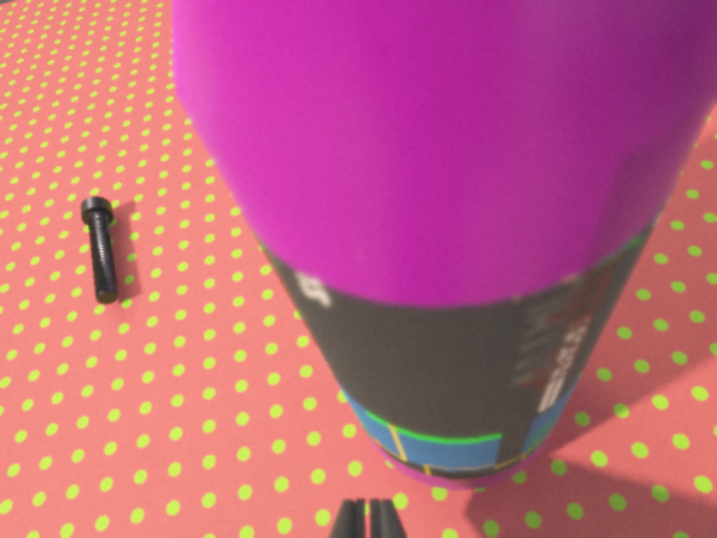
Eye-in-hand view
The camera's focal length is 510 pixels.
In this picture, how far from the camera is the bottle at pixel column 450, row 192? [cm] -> 4.0 centimetres.
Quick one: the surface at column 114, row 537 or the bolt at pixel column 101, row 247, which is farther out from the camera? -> The bolt at pixel column 101, row 247.
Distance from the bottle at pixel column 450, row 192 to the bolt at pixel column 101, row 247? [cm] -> 19.6 centimetres.
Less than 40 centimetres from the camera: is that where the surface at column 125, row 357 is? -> Yes.
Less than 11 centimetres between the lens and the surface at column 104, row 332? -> No.
